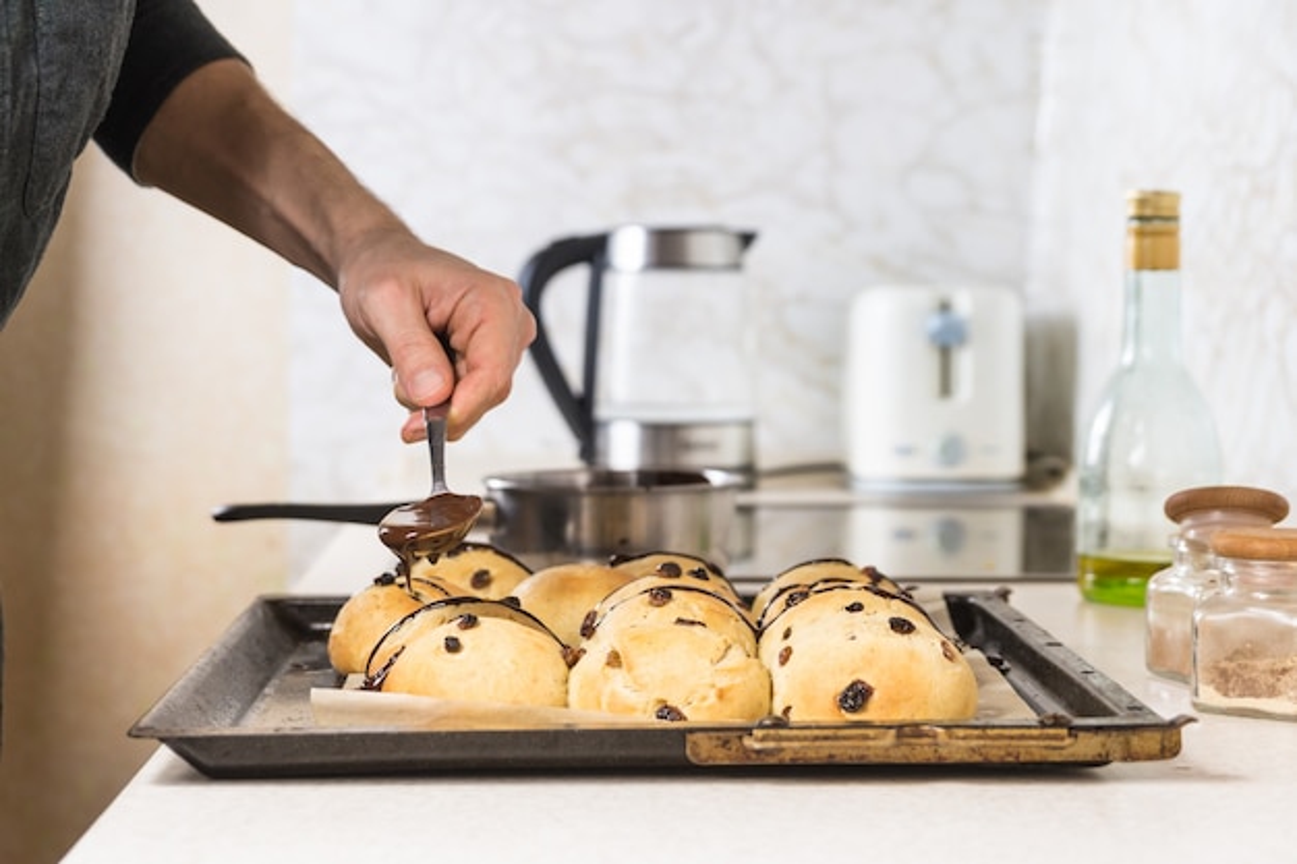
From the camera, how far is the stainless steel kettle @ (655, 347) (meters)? 2.473 m
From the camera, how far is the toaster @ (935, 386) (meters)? 2.274 m
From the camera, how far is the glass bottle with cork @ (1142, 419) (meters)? 1.616 m
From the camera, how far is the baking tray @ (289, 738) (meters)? 1.171 m
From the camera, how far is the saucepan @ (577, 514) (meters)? 1.593 m
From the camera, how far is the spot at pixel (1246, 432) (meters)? 1.746 m
